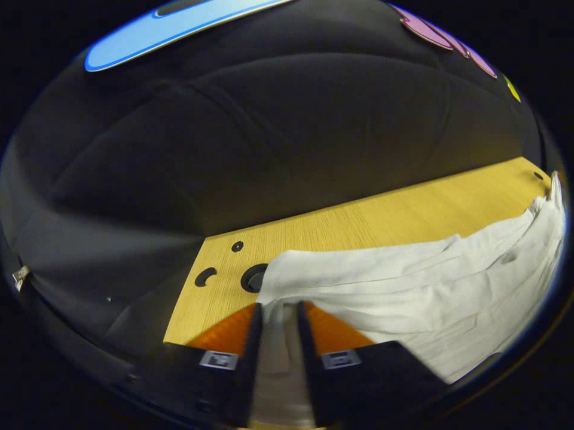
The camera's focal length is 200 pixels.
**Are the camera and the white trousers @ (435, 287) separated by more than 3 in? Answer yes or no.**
yes

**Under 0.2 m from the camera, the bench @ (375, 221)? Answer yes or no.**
no

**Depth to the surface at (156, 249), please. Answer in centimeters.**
around 33.1 cm

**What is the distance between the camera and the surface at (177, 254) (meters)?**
around 0.360 m

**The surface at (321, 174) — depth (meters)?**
around 0.255 m

